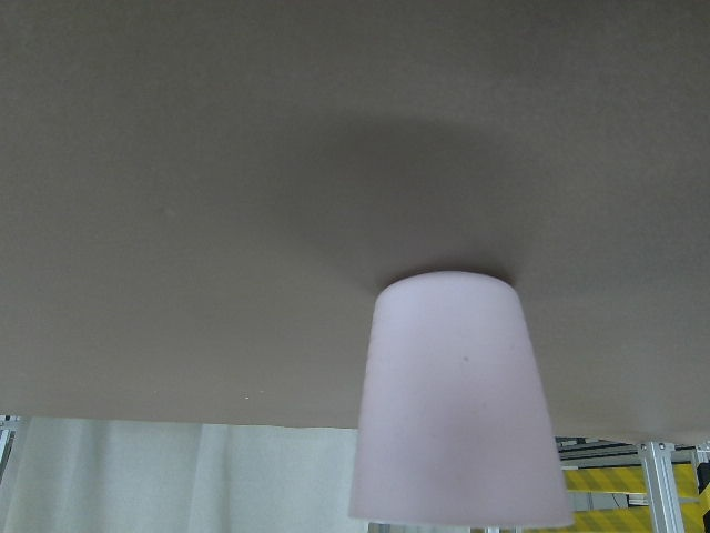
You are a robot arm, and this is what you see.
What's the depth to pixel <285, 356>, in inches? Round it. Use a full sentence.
The estimated depth of pixel <285, 356> from the camera is 13 inches.

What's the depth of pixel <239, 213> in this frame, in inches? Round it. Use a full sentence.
The depth of pixel <239, 213> is 6 inches.

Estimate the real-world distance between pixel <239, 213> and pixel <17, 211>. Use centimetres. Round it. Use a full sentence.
Pixel <17, 211> lies at a distance from pixel <239, 213> of about 7 centimetres.

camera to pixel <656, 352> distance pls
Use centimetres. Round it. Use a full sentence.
In camera coordinates, pixel <656, 352> has a depth of 30 centimetres.

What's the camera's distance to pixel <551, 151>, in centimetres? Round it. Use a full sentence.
From where the picture was taken, pixel <551, 151> is about 12 centimetres away.

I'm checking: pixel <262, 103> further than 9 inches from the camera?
no

